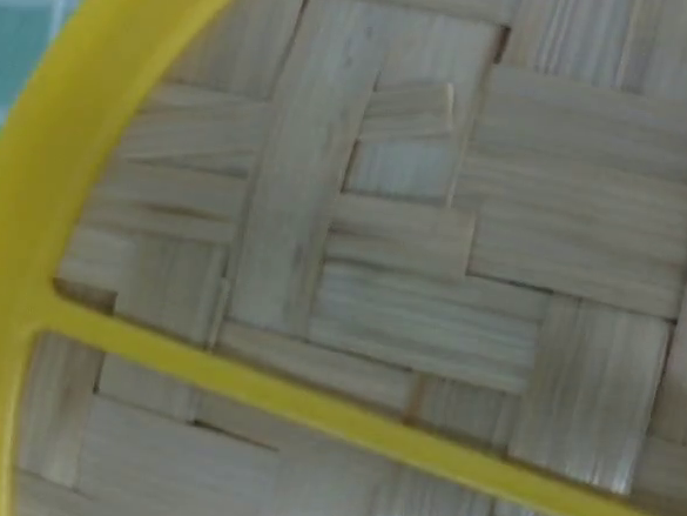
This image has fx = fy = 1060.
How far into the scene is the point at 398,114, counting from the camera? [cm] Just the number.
15
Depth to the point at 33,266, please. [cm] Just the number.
15
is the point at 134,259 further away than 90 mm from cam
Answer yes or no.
yes
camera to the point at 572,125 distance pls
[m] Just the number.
0.14
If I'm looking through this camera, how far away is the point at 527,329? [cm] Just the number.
14
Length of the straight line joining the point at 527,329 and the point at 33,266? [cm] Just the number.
7
